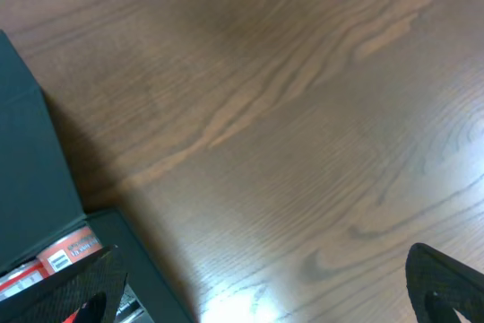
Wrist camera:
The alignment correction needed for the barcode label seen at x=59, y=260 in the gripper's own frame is 186 millimetres to the left and 123 millimetres down.
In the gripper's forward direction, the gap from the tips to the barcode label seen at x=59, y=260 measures 130 millimetres.
